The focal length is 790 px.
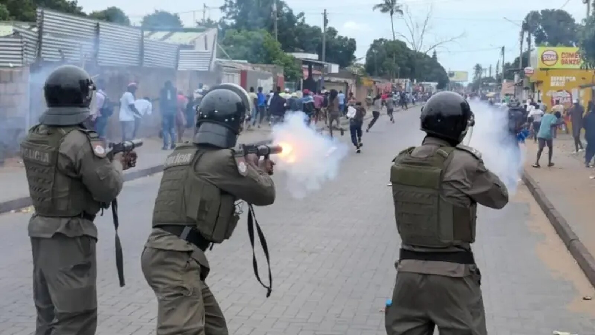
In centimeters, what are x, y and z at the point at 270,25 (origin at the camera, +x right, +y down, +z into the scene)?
(-200, -1047, 5878)

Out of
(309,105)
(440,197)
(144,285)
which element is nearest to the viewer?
(440,197)

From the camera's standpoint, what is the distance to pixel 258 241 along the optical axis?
966cm

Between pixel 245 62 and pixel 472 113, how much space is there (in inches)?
1493

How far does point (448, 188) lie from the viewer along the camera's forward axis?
3.83m

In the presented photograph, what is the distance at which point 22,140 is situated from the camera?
440cm

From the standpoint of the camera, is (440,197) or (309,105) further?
(309,105)

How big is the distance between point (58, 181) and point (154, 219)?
1.95ft

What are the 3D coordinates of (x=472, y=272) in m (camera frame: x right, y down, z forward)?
(0.85, 0.51, 3.86)

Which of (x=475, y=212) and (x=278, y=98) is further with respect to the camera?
(x=278, y=98)

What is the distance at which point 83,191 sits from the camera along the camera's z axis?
167 inches

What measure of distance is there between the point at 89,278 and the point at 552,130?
57.2ft

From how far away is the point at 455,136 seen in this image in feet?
13.1

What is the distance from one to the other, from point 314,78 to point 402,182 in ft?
160

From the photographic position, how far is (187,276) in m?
3.86

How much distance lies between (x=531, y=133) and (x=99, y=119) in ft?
62.2

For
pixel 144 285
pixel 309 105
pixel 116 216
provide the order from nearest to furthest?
1. pixel 116 216
2. pixel 144 285
3. pixel 309 105

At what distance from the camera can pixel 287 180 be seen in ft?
54.6

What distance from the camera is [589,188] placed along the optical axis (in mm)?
15547

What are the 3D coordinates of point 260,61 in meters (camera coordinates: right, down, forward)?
(-2.22, -6.43, 48.12)

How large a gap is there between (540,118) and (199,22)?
41.7 meters

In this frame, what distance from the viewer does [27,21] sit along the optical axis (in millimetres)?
37344

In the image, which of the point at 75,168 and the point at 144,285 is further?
the point at 144,285
